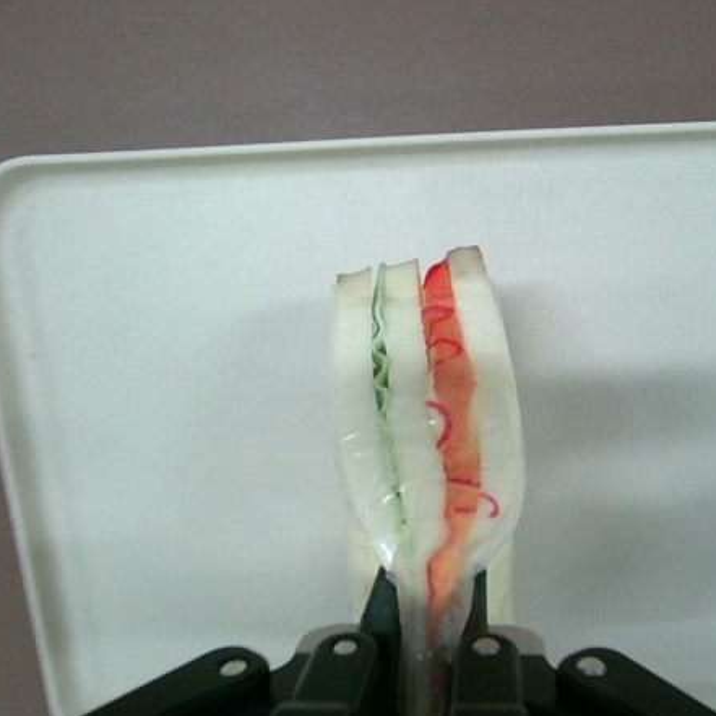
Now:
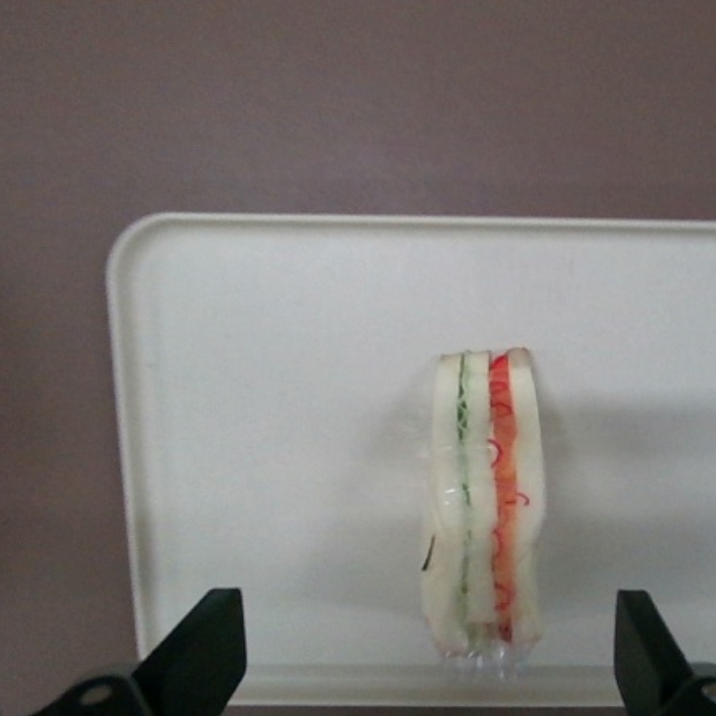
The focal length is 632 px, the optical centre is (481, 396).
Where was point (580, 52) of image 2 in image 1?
out of view
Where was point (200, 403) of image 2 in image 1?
[98, 399]
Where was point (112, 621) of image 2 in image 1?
[18, 673]
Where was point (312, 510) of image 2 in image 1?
[250, 523]
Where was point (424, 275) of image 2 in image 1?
[364, 217]
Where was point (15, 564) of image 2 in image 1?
out of view
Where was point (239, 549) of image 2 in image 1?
[164, 576]
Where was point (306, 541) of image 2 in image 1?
[245, 561]
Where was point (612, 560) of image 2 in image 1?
[626, 562]
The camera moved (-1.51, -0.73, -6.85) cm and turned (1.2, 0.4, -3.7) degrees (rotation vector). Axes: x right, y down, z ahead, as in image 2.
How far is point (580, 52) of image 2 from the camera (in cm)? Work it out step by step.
Match in image 1: out of view, so can't triangulate
Depth: about 30.5 cm
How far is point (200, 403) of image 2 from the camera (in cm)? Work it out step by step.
Match in image 1: (98, 399)
Lens distortion: small
Corrected for the turn = (98, 399) rotated by (-1.2, -0.4, 3.7) degrees = (92, 387)
Disparity in x = 92 - 200 = -108 px
Pixels from centre = 92 - 481 = -389 px
Depth = (focal length * move right - pixels from centre * move ahead) / disparity = (632 * (-1.51) - (-389) * (-6.85)) / (-108) = (-954.32 - 2664.65) / (-108) = -3618.97 / (-108) = 33.5 cm
